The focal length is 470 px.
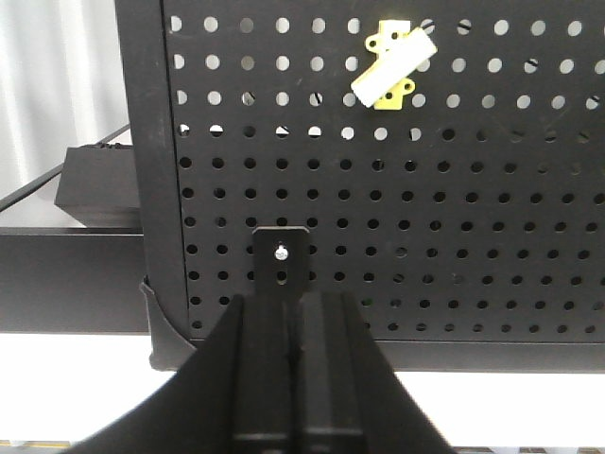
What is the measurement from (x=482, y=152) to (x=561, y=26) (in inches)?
2.45

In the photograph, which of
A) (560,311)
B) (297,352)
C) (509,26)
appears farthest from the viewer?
(560,311)

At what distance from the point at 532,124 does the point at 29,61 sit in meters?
0.96

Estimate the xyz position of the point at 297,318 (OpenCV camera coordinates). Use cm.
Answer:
(0.1, 2.4, 9.9)

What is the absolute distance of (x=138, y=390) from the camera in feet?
0.89

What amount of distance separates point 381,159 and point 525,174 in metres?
0.07

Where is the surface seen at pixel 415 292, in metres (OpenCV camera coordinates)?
(0.068, 0.047, 0.256)

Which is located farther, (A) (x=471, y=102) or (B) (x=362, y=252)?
(B) (x=362, y=252)

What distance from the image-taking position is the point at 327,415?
68 millimetres

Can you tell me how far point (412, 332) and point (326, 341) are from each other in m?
0.19

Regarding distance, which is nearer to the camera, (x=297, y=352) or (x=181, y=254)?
(x=297, y=352)

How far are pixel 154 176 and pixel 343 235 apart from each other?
101mm

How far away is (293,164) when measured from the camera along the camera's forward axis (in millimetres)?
230

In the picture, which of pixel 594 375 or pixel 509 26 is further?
pixel 594 375

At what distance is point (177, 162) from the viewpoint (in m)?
0.23

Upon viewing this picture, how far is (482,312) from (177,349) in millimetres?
174

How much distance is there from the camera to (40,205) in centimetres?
32.6

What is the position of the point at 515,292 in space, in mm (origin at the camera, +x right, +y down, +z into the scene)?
(122, 47, 255)

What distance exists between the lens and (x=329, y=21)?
0.674ft

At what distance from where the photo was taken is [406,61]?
195mm

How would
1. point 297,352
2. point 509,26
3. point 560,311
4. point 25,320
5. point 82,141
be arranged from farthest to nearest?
point 82,141, point 25,320, point 560,311, point 509,26, point 297,352

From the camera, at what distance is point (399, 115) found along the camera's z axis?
220mm

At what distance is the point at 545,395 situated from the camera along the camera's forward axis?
26.8 cm
